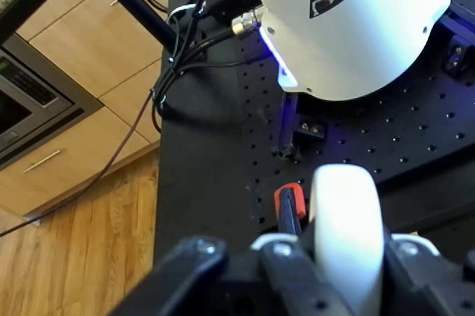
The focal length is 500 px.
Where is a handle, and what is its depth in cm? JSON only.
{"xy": [350, 226], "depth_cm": 12.9}
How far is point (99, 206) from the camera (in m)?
2.153
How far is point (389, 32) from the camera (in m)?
0.447
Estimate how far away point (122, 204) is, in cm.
206.5
